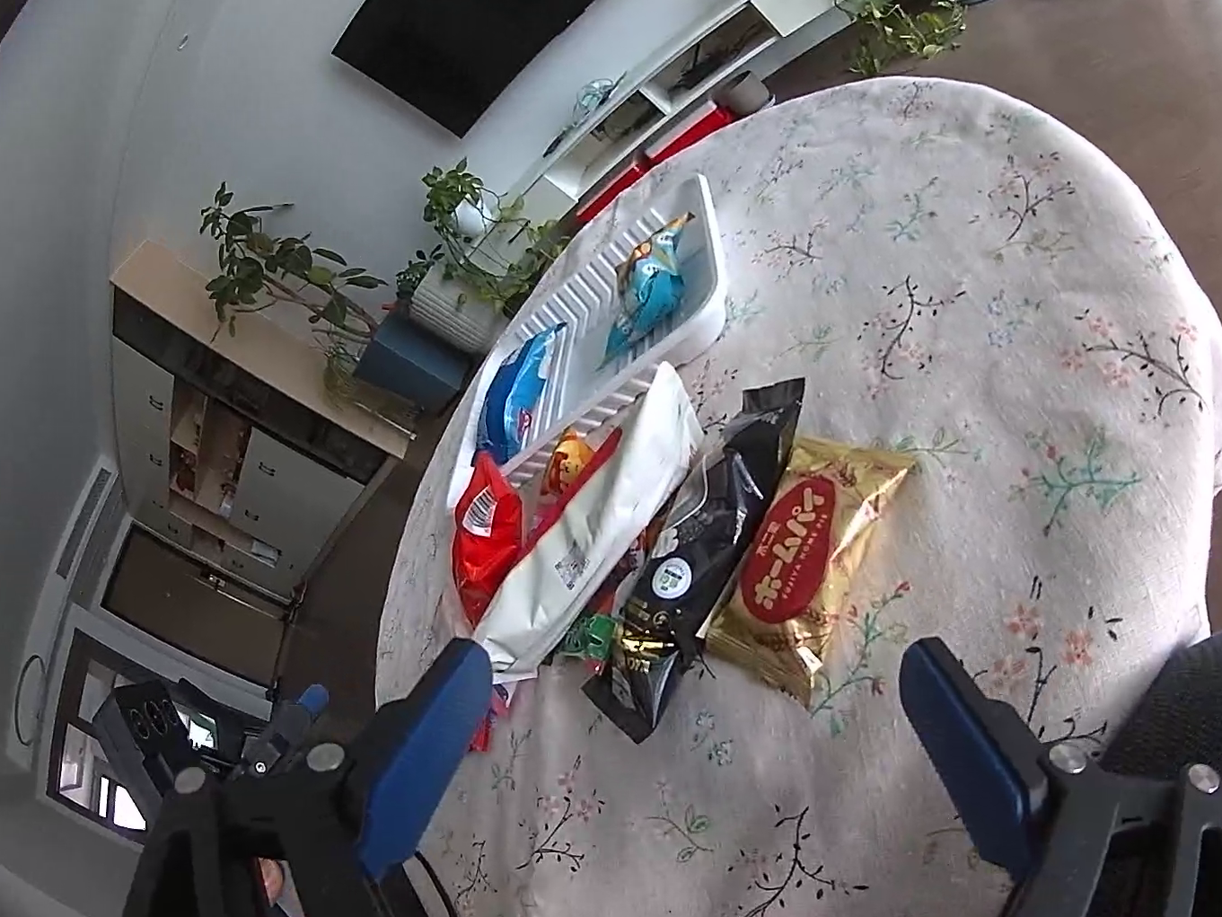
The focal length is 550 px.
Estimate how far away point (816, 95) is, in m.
0.367
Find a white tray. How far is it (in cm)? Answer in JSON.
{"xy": [578, 373], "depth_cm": 40.1}
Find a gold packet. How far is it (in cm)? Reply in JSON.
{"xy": [778, 621], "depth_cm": 16.9}
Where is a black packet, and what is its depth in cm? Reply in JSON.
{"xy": [723, 498], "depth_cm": 20.4}
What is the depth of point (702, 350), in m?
0.289
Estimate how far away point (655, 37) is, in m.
1.574
